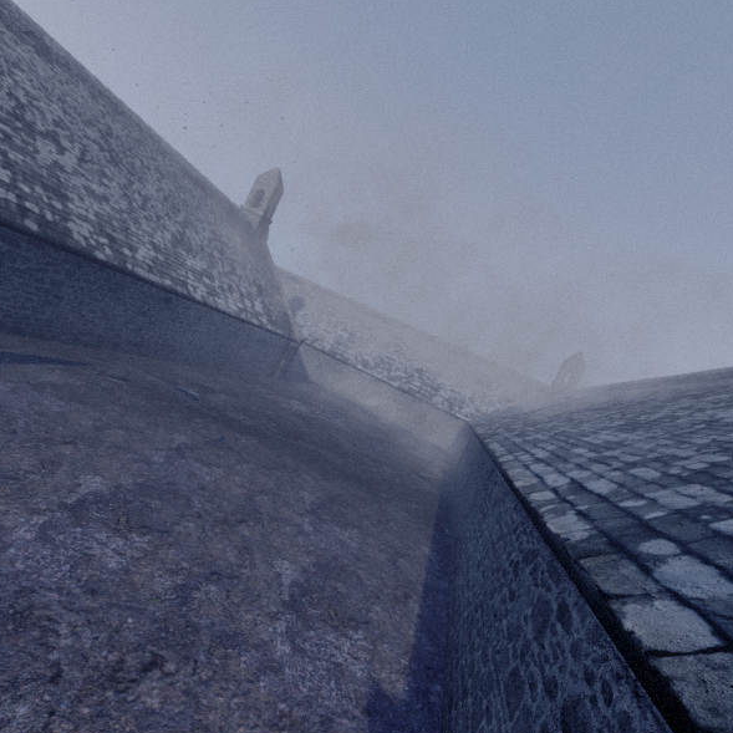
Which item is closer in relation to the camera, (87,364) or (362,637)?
(362,637)

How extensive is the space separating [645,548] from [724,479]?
164 cm

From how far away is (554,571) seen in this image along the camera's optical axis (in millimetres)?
3805

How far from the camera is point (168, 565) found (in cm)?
518

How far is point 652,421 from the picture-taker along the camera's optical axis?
8013mm

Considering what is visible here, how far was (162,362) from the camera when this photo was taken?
15.9 m

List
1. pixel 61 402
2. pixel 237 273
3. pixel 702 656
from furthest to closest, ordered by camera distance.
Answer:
pixel 237 273 > pixel 61 402 > pixel 702 656

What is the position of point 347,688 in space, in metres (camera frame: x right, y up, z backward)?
(-0.22, -3.80, -4.63)

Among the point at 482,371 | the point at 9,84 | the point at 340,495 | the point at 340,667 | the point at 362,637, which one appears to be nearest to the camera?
the point at 340,667

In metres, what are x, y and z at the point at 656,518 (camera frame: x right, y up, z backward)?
(2.48, -1.31, -3.45)

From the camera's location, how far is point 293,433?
582 inches

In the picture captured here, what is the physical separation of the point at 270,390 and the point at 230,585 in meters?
16.5

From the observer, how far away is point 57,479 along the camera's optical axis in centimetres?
580

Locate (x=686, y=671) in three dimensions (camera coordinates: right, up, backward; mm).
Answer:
(1384, -1323, -1736)

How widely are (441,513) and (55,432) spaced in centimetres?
1129

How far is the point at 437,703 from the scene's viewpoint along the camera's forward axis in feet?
16.7

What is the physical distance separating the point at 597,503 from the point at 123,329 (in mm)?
15185

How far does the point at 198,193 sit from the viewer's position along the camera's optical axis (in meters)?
21.0

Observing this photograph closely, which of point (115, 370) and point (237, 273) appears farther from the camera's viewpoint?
point (237, 273)

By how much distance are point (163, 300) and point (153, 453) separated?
29.9 ft

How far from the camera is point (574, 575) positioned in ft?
9.90

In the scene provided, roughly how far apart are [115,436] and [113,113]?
50.5 ft

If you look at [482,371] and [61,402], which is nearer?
[61,402]
